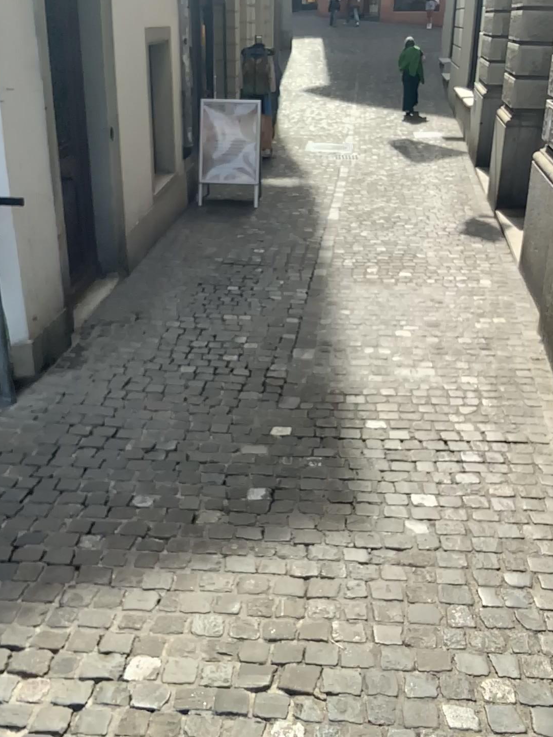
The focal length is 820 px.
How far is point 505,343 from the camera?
493 cm

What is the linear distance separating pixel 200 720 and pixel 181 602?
19.8 inches

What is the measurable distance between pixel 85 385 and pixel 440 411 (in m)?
1.80

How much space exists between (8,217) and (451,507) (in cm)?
237

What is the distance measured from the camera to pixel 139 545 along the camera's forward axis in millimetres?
2854

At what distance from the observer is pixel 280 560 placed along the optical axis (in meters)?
2.78

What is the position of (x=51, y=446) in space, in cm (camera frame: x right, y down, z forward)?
(-97, 33, 356)

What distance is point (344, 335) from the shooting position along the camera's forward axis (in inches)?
196

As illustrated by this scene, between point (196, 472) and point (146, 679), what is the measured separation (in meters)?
1.24

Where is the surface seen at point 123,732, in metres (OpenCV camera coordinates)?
(-0.37, 0.89, 2.04)

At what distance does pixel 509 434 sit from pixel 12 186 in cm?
258

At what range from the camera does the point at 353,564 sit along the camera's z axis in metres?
2.76

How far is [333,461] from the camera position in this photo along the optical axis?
350cm

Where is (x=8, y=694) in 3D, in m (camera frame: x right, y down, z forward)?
(-0.69, 0.84, 2.15)

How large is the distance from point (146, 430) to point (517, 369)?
2.11 meters

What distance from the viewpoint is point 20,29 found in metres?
3.76

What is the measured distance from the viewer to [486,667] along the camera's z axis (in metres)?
2.29

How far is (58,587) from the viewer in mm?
2599
